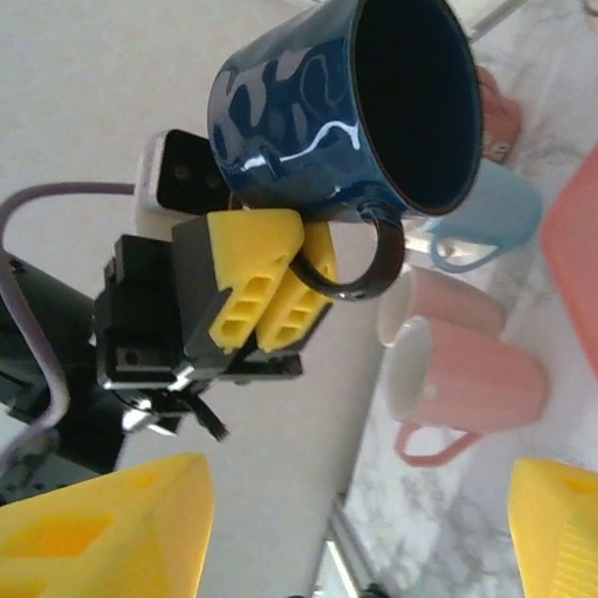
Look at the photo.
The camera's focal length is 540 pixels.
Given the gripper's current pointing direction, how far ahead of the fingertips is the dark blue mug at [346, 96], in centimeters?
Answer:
~10.8cm.
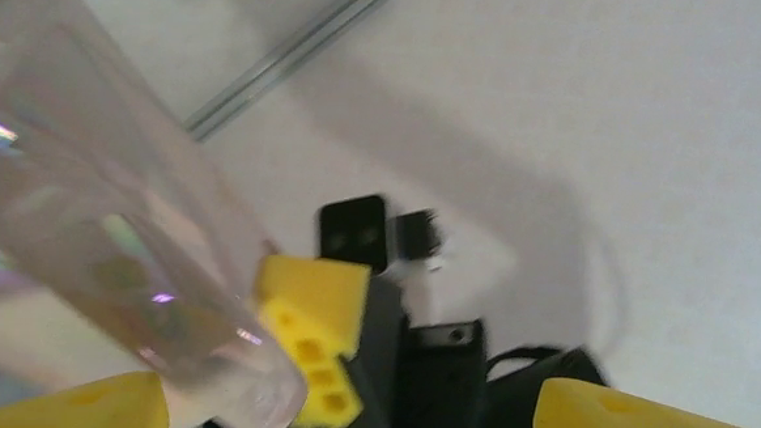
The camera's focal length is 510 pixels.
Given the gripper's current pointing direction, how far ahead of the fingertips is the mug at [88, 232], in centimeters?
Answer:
~1.9cm.
